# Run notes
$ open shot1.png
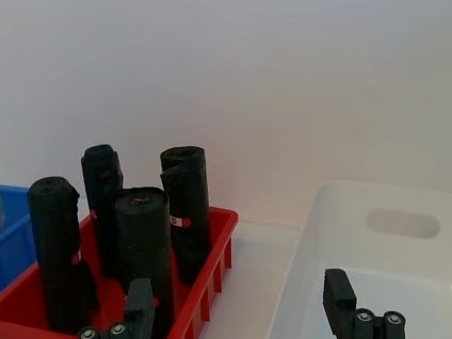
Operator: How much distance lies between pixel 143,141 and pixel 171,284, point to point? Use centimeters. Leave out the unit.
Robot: 29.6
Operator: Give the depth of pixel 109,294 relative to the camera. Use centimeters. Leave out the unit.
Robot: 48.4
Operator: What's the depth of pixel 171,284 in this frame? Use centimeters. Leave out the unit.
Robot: 37.7
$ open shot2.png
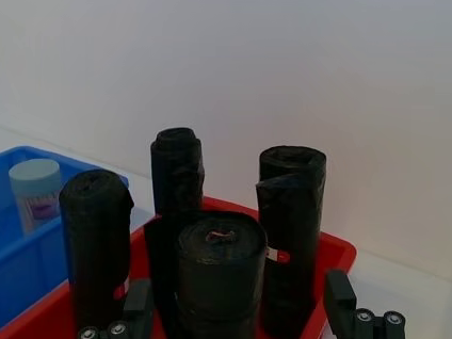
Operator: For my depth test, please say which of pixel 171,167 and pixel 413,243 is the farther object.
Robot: pixel 413,243
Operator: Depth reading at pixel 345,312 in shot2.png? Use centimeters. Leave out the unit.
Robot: 14.6
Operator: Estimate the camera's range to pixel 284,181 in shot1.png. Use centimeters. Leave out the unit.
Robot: 58.5
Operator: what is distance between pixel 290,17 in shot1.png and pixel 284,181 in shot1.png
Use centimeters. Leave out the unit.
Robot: 21.8
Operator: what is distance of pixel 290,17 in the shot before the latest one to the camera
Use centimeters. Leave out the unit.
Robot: 49.6
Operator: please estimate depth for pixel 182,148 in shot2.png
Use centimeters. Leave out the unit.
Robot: 32.1
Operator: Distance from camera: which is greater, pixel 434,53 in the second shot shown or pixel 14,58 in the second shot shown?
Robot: pixel 14,58 in the second shot shown
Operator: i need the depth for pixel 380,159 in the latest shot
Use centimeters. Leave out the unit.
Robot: 41.4
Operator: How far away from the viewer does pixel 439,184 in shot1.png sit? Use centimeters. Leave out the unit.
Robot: 52.3
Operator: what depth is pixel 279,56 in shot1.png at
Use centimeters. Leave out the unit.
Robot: 51.7
